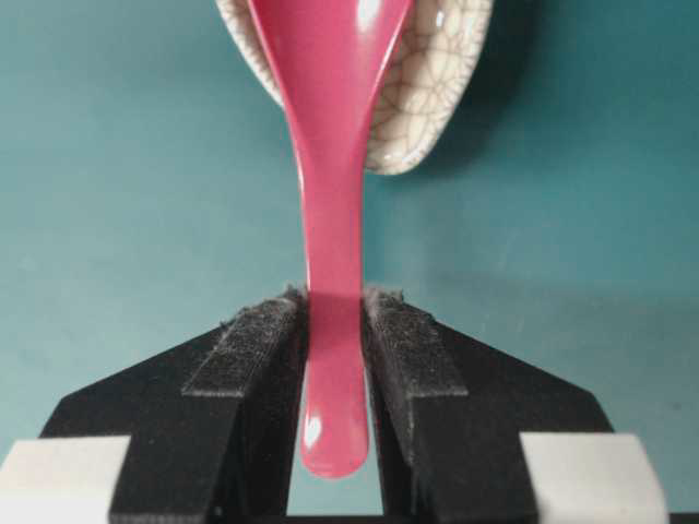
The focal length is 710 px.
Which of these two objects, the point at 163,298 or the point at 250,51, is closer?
the point at 250,51

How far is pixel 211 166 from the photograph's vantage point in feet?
0.667

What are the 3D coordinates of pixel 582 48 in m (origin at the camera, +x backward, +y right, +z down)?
(-0.185, 0.062, -0.058)

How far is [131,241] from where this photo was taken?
0.702ft

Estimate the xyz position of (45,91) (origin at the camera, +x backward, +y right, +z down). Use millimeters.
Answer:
(-198, -83, -50)

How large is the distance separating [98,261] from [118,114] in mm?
46

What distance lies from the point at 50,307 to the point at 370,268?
10.2cm

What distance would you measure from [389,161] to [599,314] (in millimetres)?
87

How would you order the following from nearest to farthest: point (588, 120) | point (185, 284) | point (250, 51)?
point (250, 51) → point (588, 120) → point (185, 284)

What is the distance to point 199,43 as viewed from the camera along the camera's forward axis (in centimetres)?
19.0

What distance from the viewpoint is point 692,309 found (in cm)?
21.1

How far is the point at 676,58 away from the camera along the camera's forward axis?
0.185 metres

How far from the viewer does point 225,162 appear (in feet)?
0.665

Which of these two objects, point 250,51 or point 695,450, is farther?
point 695,450

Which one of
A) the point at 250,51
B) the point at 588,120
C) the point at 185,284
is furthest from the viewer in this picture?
the point at 185,284

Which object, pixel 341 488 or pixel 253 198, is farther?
pixel 341 488

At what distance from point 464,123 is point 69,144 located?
11.2 centimetres

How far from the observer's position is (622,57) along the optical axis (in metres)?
0.186

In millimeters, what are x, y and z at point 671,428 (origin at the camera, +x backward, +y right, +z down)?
(-227, 105, 50)

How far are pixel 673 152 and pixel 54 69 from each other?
0.172 metres

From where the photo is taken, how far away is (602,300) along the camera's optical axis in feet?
0.697

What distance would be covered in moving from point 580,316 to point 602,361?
0.018 m

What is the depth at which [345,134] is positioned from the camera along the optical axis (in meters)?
0.164
